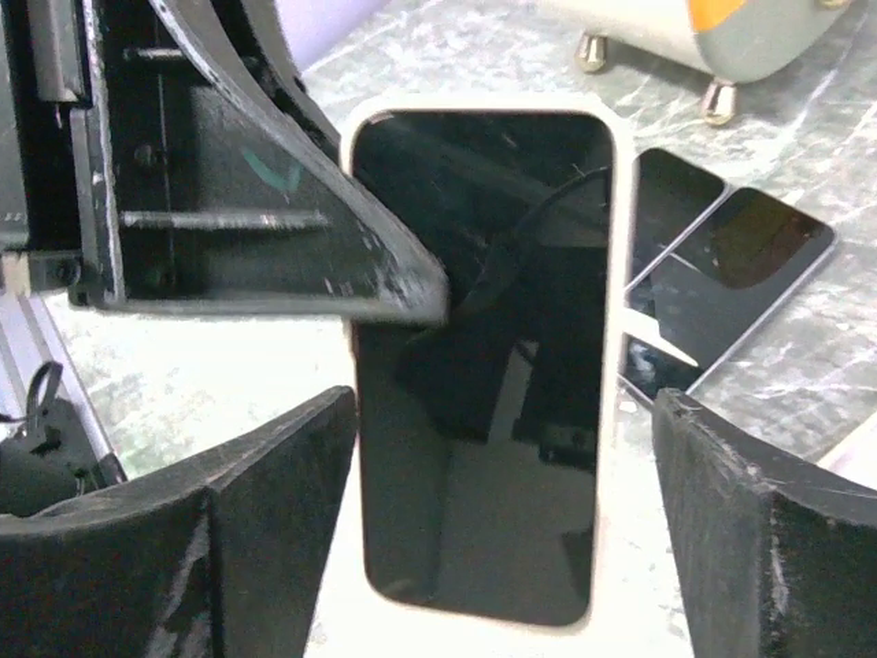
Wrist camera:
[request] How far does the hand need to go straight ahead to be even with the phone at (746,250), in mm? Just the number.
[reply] 176
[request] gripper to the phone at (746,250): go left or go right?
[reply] right
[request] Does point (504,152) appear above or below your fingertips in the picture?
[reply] above
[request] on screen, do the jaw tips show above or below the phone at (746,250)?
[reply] below
